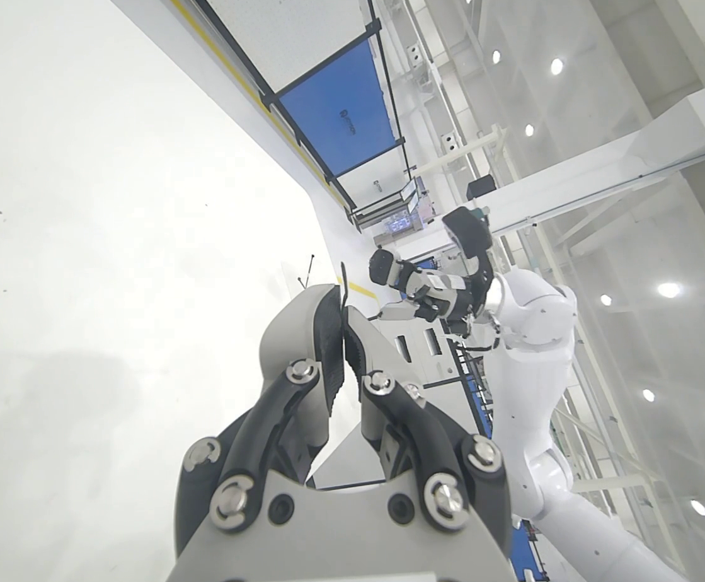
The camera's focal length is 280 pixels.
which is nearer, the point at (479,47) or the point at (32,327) point at (32,327)
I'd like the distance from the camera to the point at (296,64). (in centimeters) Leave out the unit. 179
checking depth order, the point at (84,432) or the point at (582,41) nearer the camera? point at (84,432)
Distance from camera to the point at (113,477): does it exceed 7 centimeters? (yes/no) Yes
